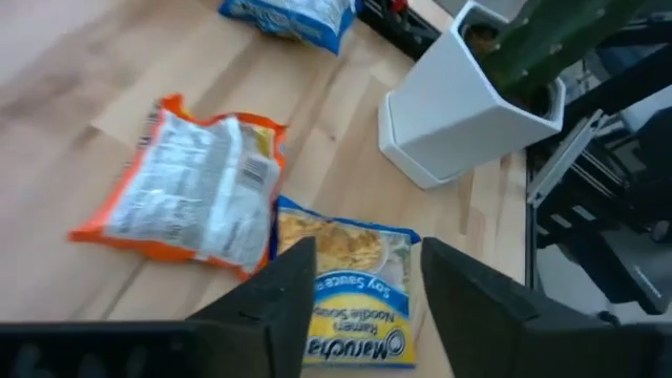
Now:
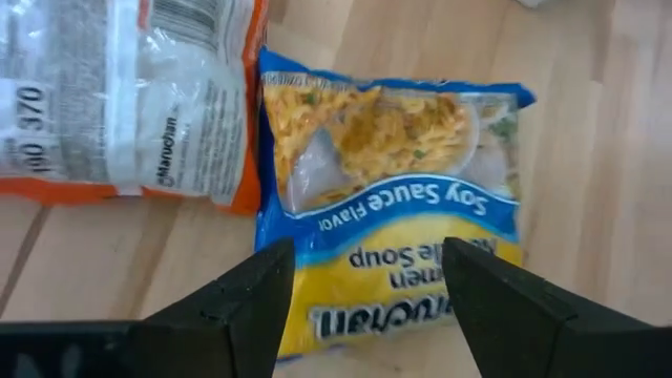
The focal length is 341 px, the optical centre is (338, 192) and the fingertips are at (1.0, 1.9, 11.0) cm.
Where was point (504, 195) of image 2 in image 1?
[400, 289]
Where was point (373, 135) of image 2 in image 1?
[331, 246]
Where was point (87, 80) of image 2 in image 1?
[206, 200]
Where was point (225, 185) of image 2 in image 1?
[252, 260]
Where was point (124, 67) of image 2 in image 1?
[223, 197]
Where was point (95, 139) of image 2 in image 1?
[203, 226]
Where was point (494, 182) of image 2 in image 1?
[395, 281]
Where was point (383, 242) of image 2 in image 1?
[332, 304]
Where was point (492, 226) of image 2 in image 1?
[393, 306]
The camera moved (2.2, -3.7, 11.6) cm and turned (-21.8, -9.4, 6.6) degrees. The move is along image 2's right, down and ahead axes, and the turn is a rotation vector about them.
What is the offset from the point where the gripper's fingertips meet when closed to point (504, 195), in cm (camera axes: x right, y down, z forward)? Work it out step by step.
In image 1: (400, 289)
Lens distortion: small
Corrected for the turn = (400, 289) rotated by (21.8, 9.4, -6.6) degrees = (461, 147)
Parallax in y = 147 - 195 = -48 px
Pixels from centre = 147 - 192 = -45 px
Depth = (focal length · move down - pixels from centre · move ahead) / parallax = (341 · (-3.7) - (-45) · 11.6) / (-48) = (-1261.7 - (-522)) / (-48) = -739.7 / (-48) = 15.4 cm
Right of the camera = (x - centre x) · depth / focal length = (504 - 338) · 15.4 / 341 = 7.5 cm
Down from the camera = (y - centre y) · depth / focal length = (195 - 192) · 15.4 / 341 = 0.1 cm
From the fingertips = (right, down, depth) - fingertips = (7.5, 0.1, 15.4) - (1.0, 1.9, 11.0) = (6.5, -1.8, 4.4) cm
Would the fingertips close on that exact spot? no
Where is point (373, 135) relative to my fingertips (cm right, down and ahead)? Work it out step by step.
In image 1: (331, 246)
Lens distortion: small
Corrected for the turn = (331, 246) rotated by (21.8, 9.4, -6.6) degrees = (387, 111)
Parallax in y = 111 - 135 = -24 px
Pixels from centre = 111 - 192 = -81 px
Depth = (focal length · move down - pixels from centre · move ahead) / parallax = (341 · (-3.7) - (-81) · 11.6) / (-24) = (-1261.7 - (-939.6)) / (-24) = -322.1 / (-24) = 13.4 cm
Right of the camera = (x - centre x) · depth / focal length = (373 - 338) · 13.4 / 341 = 1.4 cm
Down from the camera = (y - centre y) · depth / focal length = (135 - 192) · 13.4 / 341 = -2.2 cm
From the fingertips = (right, down, depth) - fingertips = (1.4, -2.2, 13.4) - (1.0, 1.9, 11.0) = (0.4, -4.1, 2.4) cm
Would the fingertips close on that exact spot? no
